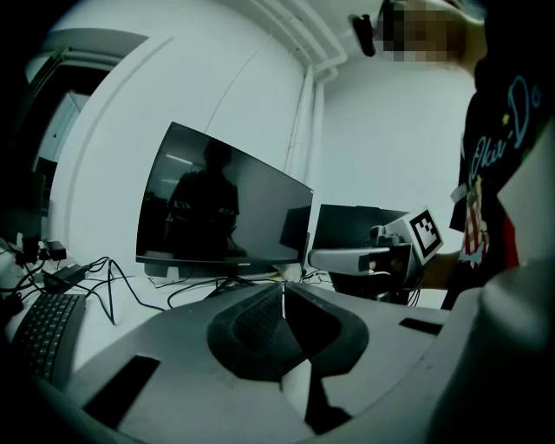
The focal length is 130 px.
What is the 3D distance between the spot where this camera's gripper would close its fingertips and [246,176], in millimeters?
365

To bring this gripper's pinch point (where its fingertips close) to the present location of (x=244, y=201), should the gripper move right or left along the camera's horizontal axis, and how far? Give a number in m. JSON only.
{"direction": "left", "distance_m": 0.120}

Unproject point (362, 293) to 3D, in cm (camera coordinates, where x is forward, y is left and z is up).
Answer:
(14.7, -11.1, -9.8)

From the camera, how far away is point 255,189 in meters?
0.421

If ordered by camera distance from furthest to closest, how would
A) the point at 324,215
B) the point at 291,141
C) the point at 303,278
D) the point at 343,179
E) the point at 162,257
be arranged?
the point at 343,179, the point at 291,141, the point at 324,215, the point at 303,278, the point at 162,257

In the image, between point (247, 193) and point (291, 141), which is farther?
point (291, 141)

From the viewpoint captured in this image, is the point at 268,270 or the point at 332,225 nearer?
the point at 268,270

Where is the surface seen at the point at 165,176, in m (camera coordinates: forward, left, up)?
(0.248, 0.277, 0.109)

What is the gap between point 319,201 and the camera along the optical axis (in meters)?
1.089

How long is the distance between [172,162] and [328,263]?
0.393 m

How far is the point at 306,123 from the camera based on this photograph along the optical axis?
0.940 meters

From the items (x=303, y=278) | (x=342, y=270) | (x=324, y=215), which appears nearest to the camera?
(x=342, y=270)

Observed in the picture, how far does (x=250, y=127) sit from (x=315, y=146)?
552mm

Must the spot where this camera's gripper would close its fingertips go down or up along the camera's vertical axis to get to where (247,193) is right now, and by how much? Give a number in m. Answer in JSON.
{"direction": "up", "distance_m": 0.141}

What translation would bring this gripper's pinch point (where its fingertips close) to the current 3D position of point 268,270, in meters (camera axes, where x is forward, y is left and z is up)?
(0.501, 0.064, -0.189)

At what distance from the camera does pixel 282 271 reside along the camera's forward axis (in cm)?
61.0

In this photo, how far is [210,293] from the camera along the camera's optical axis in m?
0.341

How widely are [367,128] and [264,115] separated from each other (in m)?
0.925

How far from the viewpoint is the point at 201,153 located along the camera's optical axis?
0.979 feet

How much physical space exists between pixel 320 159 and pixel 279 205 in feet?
3.053

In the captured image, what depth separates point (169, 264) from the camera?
0.268 m

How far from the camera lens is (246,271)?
1.735 ft

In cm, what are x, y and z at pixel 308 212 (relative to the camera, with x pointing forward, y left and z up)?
(61.8, -13.6, 4.4)

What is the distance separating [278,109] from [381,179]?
2.935 ft

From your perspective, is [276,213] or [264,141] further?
[264,141]

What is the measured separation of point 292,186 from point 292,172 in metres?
0.295

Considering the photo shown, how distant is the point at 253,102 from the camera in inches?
24.00
